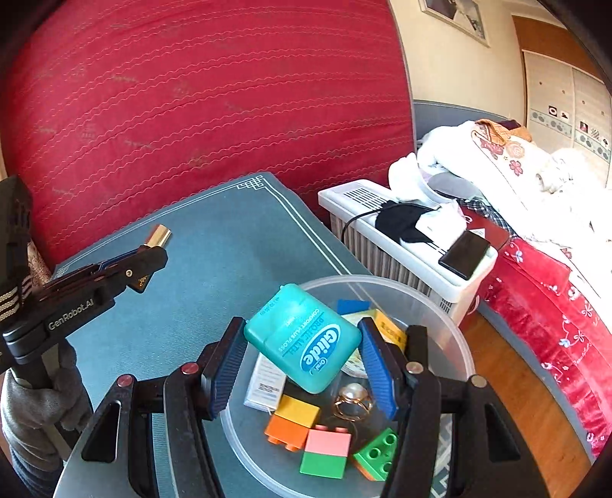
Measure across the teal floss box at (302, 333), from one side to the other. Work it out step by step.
True size ~ 3.8 cm
Edges: (277, 367), (325, 304)
Size in the image = sqrt((325 - 277)**2 + (367 - 304)**2) = 79 px
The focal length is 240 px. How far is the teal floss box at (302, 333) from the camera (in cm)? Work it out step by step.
Distance from the camera = focal length * true size / size in the image = 240 * 3.8 / 79 = 11.5 cm
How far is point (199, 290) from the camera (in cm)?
31.6
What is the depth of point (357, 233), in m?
0.611
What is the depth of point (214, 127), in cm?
57.4
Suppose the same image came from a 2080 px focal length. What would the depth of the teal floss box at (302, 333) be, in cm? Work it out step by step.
Distance from the camera = focal length * true size / size in the image = 2080 * 3.8 / 79 = 100.1 cm
